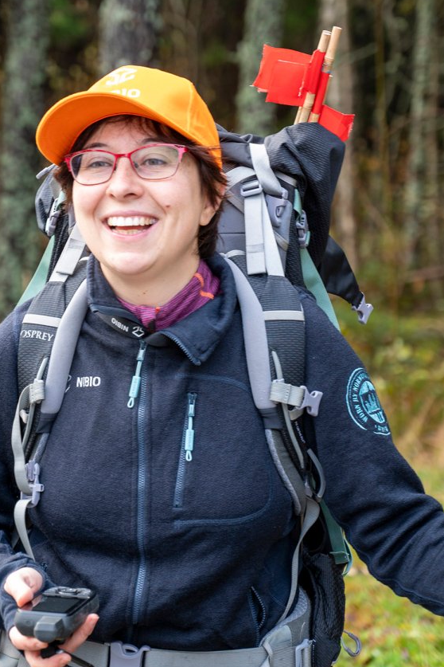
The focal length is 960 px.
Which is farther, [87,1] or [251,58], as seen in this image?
[87,1]

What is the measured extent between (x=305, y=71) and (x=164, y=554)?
139 centimetres

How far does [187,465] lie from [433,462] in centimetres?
567

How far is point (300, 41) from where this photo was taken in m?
21.1

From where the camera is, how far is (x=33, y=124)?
1224cm

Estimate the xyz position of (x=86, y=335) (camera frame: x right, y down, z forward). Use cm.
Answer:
(-31, 0, 222)

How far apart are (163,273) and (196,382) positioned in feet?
0.88

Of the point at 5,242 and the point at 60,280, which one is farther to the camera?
the point at 5,242

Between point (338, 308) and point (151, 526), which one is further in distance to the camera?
point (338, 308)

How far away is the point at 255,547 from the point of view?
210cm

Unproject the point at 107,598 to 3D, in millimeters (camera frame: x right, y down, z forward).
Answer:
(-242, 559, 2043)

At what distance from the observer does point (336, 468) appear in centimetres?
214

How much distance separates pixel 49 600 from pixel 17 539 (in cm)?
40

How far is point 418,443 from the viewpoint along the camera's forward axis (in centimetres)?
821

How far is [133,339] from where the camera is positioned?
2.16 m

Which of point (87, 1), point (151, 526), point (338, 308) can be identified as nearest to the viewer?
point (151, 526)

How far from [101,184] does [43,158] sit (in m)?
13.1

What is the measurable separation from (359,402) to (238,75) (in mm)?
19645

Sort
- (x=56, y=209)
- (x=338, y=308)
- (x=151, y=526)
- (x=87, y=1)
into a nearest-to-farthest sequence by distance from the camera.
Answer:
(x=151, y=526), (x=56, y=209), (x=338, y=308), (x=87, y=1)

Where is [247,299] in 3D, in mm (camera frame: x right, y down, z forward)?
(60, -79, 2219)

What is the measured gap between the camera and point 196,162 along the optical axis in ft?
7.36

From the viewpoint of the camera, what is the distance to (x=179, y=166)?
2183mm

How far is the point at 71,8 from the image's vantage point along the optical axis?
652 inches
